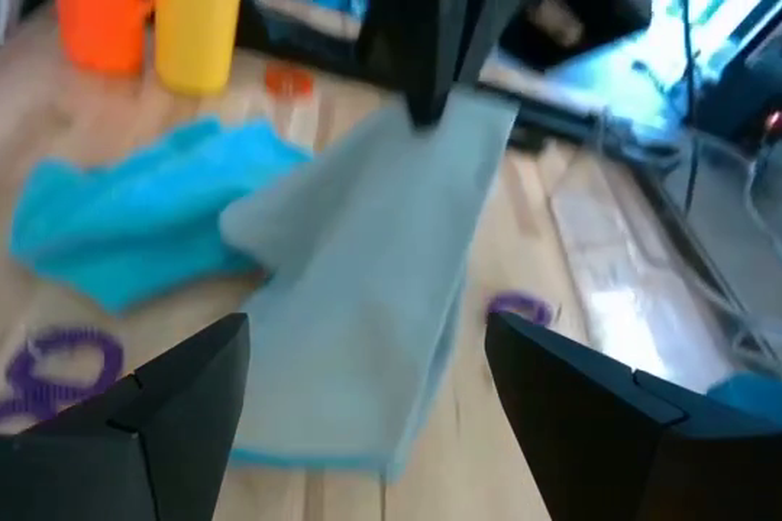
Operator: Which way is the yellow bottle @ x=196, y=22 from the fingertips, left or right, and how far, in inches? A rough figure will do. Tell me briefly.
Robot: About 5 inches left, I think.
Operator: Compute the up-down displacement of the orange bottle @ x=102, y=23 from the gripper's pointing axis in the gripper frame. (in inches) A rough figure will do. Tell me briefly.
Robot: Moving 4 inches up aligns it.
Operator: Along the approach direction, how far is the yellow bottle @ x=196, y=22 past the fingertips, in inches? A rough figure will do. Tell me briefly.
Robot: The yellow bottle @ x=196, y=22 is 14 inches ahead.
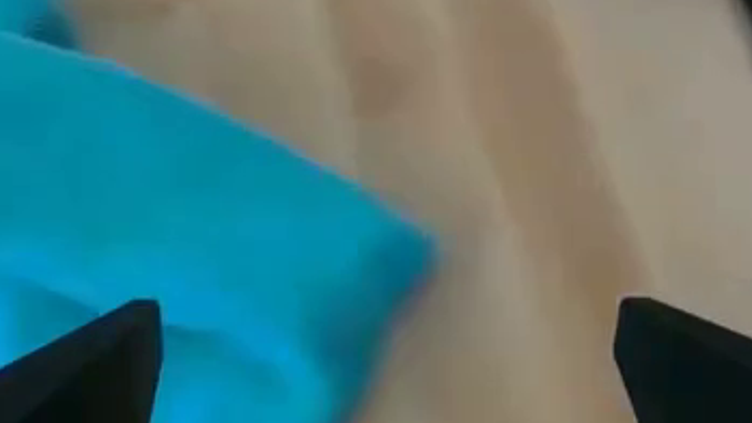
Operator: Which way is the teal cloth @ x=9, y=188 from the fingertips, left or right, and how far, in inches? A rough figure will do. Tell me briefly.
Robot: About 4 inches left, I think.
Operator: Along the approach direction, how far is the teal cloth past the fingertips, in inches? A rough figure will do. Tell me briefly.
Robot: The teal cloth is 4 inches ahead.
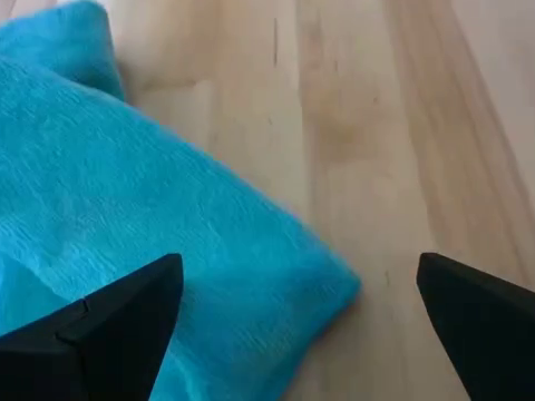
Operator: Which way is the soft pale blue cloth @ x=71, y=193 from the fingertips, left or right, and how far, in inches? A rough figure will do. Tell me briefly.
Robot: About 3 inches left, I think.
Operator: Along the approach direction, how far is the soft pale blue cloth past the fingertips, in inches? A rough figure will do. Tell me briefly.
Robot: The soft pale blue cloth is 1 inch ahead.
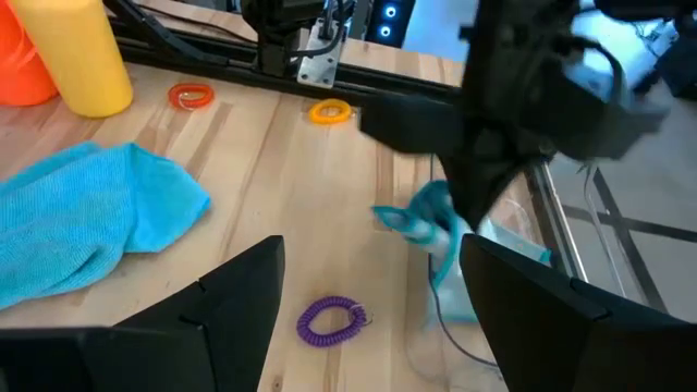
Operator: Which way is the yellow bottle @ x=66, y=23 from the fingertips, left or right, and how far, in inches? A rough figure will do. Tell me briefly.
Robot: About 11 inches left, I think.
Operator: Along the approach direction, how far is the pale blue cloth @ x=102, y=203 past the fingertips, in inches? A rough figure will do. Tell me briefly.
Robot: The pale blue cloth @ x=102, y=203 is 7 inches ahead.
